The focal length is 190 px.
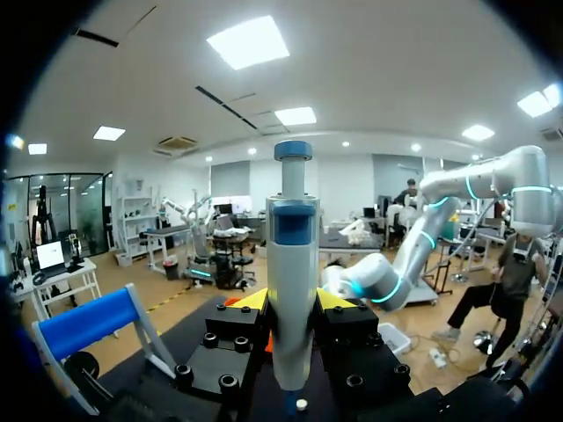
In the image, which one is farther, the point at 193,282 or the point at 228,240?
the point at 193,282

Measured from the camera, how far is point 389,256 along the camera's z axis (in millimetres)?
3629

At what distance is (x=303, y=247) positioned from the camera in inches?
2.97

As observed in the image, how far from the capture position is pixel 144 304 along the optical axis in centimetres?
163.6

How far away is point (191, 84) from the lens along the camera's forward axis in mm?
1536

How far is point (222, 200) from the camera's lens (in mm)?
5876

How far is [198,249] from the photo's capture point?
8.826 ft

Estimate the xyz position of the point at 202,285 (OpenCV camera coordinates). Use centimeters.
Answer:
(-130.2, 96.6, 243.3)

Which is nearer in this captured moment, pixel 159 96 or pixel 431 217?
pixel 431 217

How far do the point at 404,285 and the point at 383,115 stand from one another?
3137 millimetres

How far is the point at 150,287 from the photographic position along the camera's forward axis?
2.095 m

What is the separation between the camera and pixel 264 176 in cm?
554.6

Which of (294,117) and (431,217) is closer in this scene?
(431,217)

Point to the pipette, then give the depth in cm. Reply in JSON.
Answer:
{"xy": [290, 238], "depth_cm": 7.5}

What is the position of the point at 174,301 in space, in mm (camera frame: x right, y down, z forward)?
(-1483, 1035, 1889)

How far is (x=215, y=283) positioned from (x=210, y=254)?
0.585m

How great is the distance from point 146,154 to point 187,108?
103.65 inches

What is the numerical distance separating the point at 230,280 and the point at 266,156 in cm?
378.6
